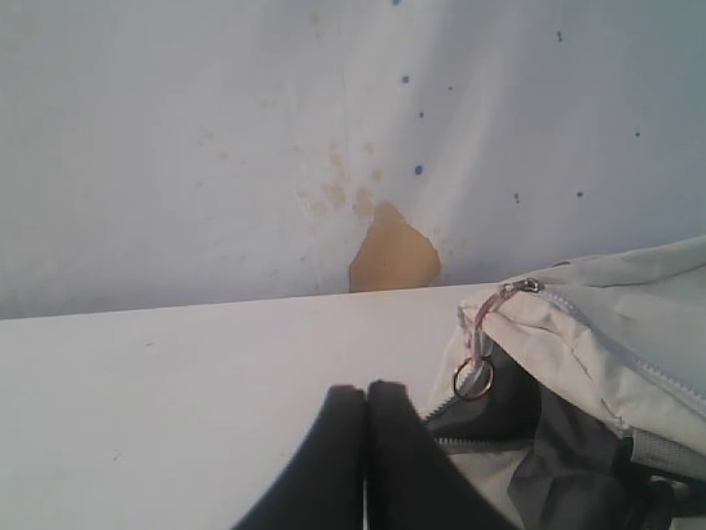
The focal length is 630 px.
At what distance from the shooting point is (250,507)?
0.432 meters

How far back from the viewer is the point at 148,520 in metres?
0.430

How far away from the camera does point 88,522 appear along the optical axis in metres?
0.433

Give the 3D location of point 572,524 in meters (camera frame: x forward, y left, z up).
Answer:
(0.311, -0.105, -0.124)

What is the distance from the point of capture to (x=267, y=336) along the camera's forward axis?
0.670 metres

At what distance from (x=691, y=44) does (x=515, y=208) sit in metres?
0.245

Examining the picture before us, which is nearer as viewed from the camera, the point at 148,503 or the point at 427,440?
the point at 427,440

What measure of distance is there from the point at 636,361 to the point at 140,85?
588 mm

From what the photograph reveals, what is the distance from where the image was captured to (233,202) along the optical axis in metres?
0.750

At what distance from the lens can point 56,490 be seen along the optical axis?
0.468 m

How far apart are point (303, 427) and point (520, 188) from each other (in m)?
0.392

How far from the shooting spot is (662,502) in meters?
0.293

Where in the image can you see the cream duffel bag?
(663, 322)

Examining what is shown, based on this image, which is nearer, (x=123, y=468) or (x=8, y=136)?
(x=123, y=468)

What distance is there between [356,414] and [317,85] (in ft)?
2.083

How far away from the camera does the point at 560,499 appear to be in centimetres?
32.0

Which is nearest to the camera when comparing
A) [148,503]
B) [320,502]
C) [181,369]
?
[320,502]

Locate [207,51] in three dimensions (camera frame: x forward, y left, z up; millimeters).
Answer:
(682, 156, 230)
